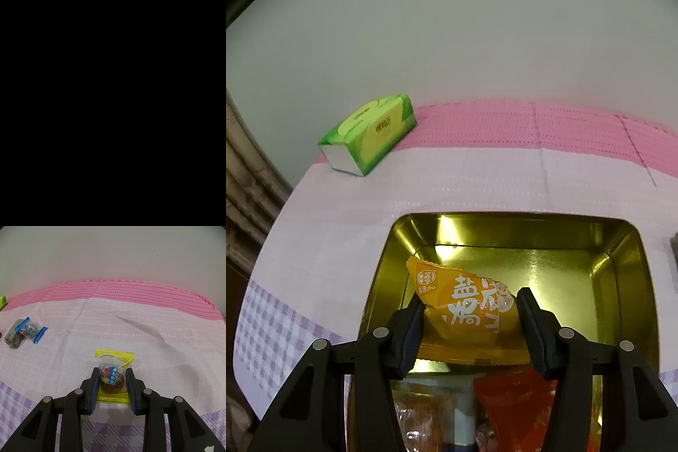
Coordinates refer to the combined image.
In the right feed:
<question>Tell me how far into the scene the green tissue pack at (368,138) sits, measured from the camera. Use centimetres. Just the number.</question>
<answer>26.1</answer>
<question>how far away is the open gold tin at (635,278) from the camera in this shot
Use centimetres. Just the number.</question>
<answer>10.1</answer>
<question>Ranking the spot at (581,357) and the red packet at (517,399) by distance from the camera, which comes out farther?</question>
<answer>red packet at (517,399)</answer>
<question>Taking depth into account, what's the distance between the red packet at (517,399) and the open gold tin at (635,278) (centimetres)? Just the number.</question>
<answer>10.9</answer>
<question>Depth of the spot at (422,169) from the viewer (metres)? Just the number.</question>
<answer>0.259</answer>
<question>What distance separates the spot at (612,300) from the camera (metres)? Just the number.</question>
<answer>0.125</answer>
